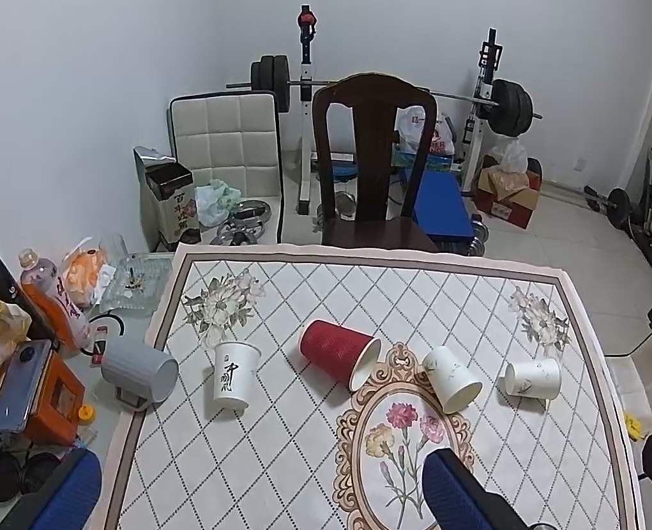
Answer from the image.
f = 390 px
From this vantage point, how far off is the spot at pixel (542, 312)? Report lengths in centimeters.
=> approx. 75.4 centimeters
What distance separates the spot at pixel (546, 263) from the camera? Report lengths in centimeters.
=> approx. 206.0 centimeters
What distance separates the spot at pixel (117, 244) from the spot at pixel (386, 295)? Report lengths in centimeters.
=> approx. 57.4 centimeters
camera to the spot at pixel (421, 225) distance pls
Report lengths in centimeters.
=> approx. 179.7 centimeters
Between the spot at pixel (185, 523) and the spot at pixel (542, 312), what's the distance? Report lengths in centimeters.
=> approx. 78.2 centimeters
